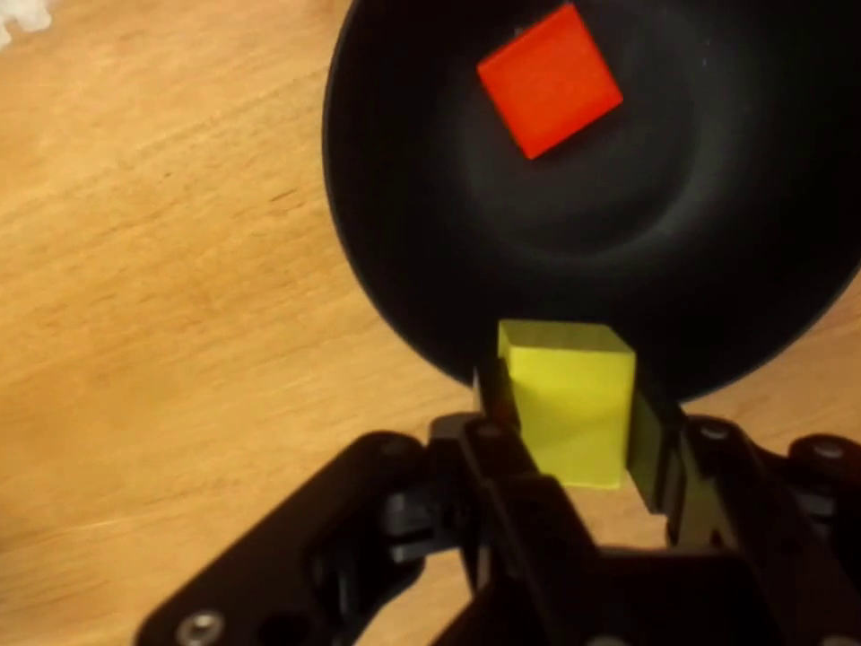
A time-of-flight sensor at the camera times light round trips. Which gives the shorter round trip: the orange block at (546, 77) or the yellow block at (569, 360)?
the yellow block
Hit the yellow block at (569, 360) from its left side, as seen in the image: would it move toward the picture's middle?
no
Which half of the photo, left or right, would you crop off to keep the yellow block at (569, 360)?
left
